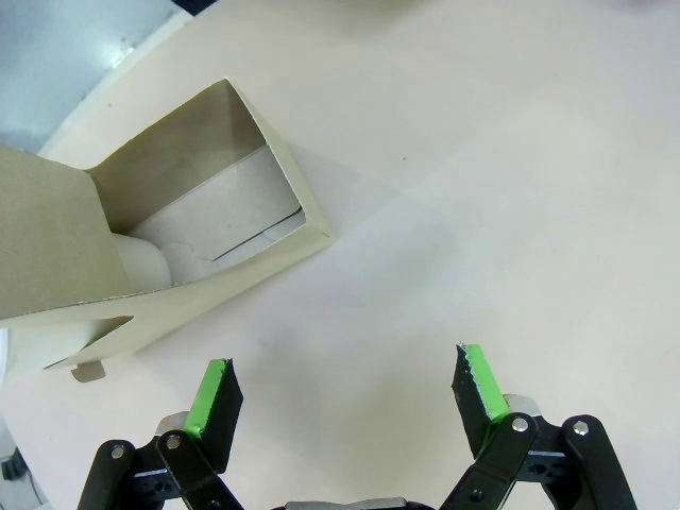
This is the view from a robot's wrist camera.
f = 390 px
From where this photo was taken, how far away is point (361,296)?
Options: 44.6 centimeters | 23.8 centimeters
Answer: 23.8 centimeters
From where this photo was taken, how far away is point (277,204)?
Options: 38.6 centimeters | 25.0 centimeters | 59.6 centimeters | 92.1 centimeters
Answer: 25.0 centimeters
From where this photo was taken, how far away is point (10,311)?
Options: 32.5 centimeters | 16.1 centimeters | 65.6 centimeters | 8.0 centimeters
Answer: 8.0 centimeters
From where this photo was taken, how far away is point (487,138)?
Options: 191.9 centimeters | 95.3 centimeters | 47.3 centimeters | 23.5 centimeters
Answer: 23.5 centimeters
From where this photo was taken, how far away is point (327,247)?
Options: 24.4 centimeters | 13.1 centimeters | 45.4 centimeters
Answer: 24.4 centimeters
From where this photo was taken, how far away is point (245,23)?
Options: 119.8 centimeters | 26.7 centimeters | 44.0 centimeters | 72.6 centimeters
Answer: 26.7 centimeters
